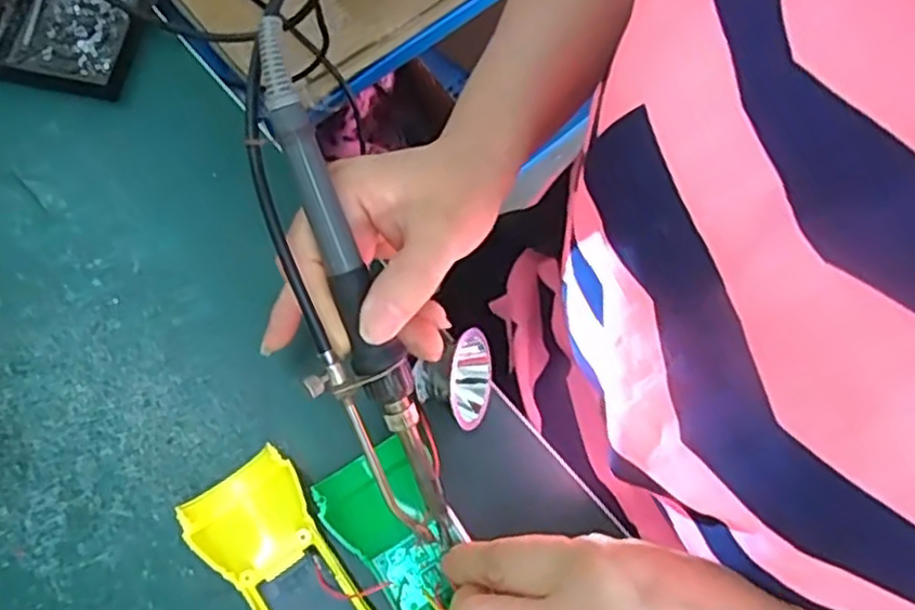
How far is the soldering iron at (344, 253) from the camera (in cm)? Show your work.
Opposite edges: (260, 20), (433, 539)
Real size parallel to the image plane: about 20.6 cm
Apparent size = sqrt((433 - 260)^2 + (539 - 20)^2) = 547 px
Focal length: about 760 px
Depth = focal length * real size / apparent size = 760 * 20.6 / 547 = 28.6 cm
